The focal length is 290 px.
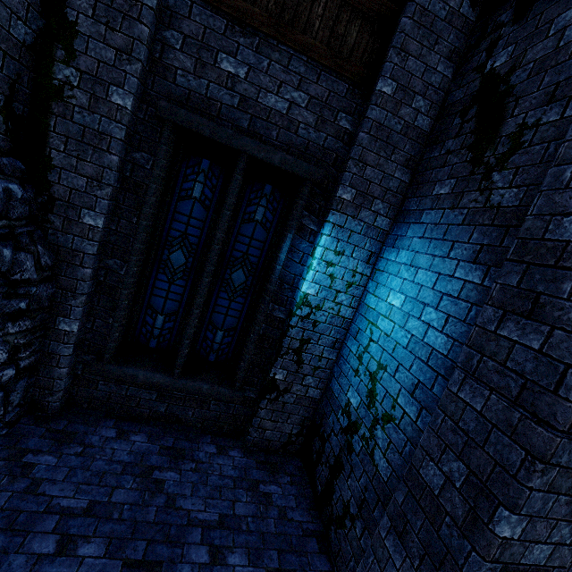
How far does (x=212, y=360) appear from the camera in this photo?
5043 mm

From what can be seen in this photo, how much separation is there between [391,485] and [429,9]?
5861 mm

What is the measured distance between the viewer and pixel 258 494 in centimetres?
407

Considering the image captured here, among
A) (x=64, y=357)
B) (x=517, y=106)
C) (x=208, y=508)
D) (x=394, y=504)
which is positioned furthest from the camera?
(x=64, y=357)

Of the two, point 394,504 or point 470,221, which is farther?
point 470,221

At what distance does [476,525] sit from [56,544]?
3.73 metres

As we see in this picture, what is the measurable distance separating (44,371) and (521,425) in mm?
5306

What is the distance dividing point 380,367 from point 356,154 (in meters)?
2.97

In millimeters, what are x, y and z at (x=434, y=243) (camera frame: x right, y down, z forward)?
(1825, -521, 3508)

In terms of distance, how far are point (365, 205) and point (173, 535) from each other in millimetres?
4791

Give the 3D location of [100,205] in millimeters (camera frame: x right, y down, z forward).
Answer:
(-2347, -1024, 3619)

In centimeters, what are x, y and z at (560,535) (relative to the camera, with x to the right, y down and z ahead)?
(181, 164, 188)

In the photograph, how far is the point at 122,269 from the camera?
4.11m

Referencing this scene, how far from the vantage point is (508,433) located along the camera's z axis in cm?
187

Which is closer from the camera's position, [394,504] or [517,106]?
[394,504]

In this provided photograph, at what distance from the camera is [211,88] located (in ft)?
12.4

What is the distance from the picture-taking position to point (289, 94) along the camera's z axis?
156 inches

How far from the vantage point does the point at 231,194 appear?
4020 mm

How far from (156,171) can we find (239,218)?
1328 millimetres

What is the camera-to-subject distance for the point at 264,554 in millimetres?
3355

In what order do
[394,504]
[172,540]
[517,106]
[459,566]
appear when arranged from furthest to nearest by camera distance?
[172,540]
[517,106]
[394,504]
[459,566]

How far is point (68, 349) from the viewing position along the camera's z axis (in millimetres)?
3967
